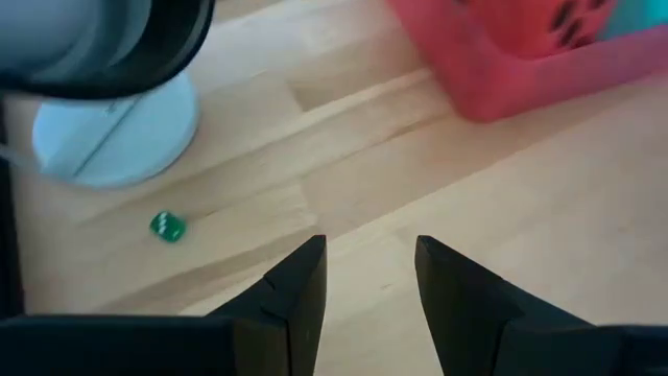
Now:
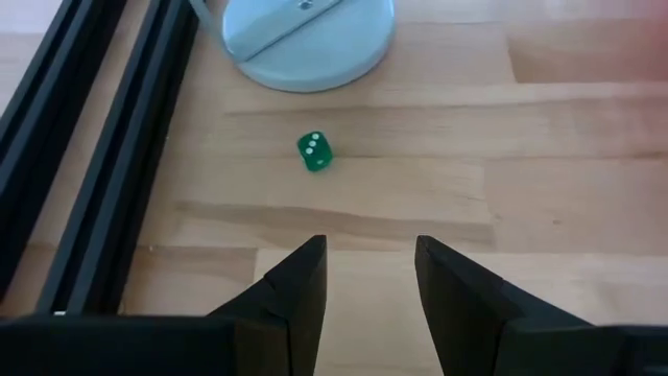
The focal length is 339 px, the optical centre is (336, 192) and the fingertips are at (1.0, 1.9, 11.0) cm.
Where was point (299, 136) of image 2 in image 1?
[149, 220]
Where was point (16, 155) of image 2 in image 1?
out of view
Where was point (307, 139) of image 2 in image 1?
[157, 220]
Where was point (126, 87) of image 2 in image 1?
out of view
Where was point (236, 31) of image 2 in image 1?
[54, 153]
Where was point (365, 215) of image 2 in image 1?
[226, 258]
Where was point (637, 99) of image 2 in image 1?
[383, 96]
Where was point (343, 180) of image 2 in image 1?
[200, 239]
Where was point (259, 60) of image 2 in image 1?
[87, 170]
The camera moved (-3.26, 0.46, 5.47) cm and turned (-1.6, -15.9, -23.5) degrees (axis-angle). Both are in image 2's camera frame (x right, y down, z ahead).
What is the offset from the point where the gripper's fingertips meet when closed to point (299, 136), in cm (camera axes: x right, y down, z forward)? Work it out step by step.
In image 1: (149, 220)
Lens distortion: small
Corrected for the turn = (149, 220) rotated by (1.6, 15.9, 23.5) degrees = (261, 157)
Parallax in x = 261 - 299 = -38 px
Pixels from centre = 261 - 336 = -75 px
Depth = (focal length * move right - pixels from centre * move ahead) / parallax = (339 * (-3.26) - (-75) * 5.47) / (-38) = (-1105.14 - (-410.25)) / (-38) = -694.89 / (-38) = 18.3 cm
Right of the camera = (x - centre x) * depth / focal length = (299 - 336) * 18.3 / 339 = -2.0 cm
Down from the camera = (y - centre y) * depth / focal length = (136 - 192) * 18.3 / 339 = -3.0 cm
From the fingertips = (right, down, depth) - fingertips = (-2.0, -3.0, 18.3) - (1.0, 1.9, 11.0) = (-3.0, -4.9, 7.3) cm
Is that point where the fingertips would close? no
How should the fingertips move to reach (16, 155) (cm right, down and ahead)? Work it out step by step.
In image 1: out of view, so can't triangulate
Depth by eye ≈ 16.0 cm
Right of the camera ≈ -15.3 cm
Down from the camera ≈ -1.8 cm
From the fingertips = (right, down, depth) - fingertips = (-15.3, -1.8, 16.0) - (1.0, 1.9, 11.0) = (-16.3, -3.7, 5.0) cm
Is that point where the fingertips would close? no
